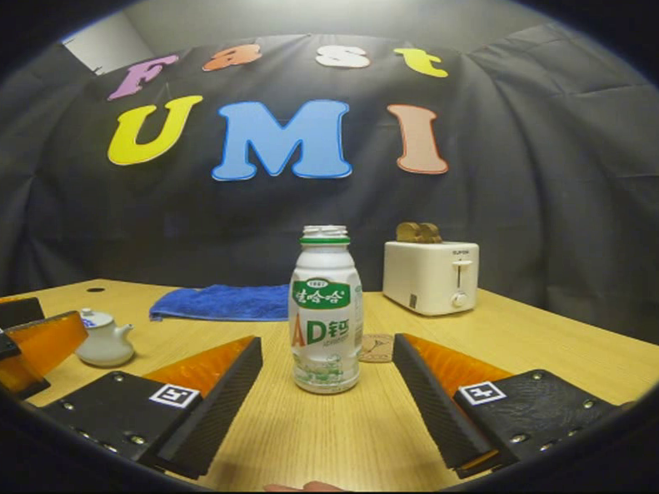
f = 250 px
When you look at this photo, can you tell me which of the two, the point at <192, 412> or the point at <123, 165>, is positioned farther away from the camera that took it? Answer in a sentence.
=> Between the point at <192, 412> and the point at <123, 165>, the more distant from the lens is the point at <123, 165>.
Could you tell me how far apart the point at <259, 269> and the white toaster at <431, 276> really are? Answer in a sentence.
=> The estimated distance from the white toaster at <431, 276> to the point at <259, 269> is 16.2 inches.
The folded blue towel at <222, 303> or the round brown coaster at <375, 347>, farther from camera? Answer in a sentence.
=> Of the folded blue towel at <222, 303> and the round brown coaster at <375, 347>, the more remote from the camera is the folded blue towel.
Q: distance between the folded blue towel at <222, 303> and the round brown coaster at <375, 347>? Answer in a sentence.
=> The segment joining the folded blue towel at <222, 303> and the round brown coaster at <375, 347> has a length of 11.4 inches.
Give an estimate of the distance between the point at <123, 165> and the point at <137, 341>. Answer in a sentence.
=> The estimated distance from the point at <137, 341> to the point at <123, 165> is 25.5 inches.
